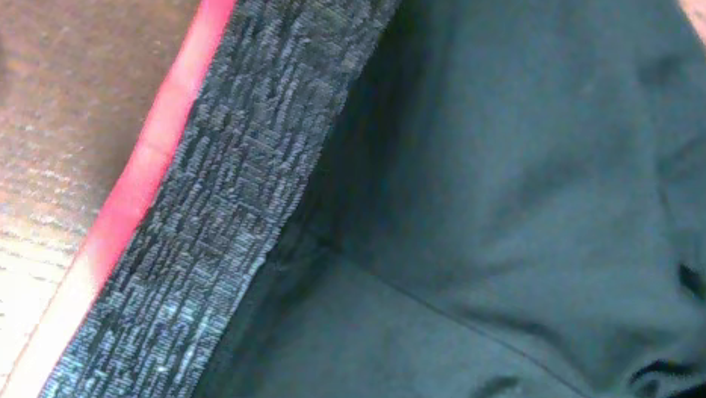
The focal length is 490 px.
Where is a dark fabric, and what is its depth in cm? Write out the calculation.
Location: (304, 31)
Opposite edges: (138, 231), (247, 286)
Size in the image = √((247 − 138)² + (286 − 231)²) = 122 px
Physical size ≈ 3.4 cm
Distance from the camera = focal length × physical size ÷ size in the image = 490 × 3.4 ÷ 122 = 13.7 cm
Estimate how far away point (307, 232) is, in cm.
15.1
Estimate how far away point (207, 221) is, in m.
0.140
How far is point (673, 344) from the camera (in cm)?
20.0
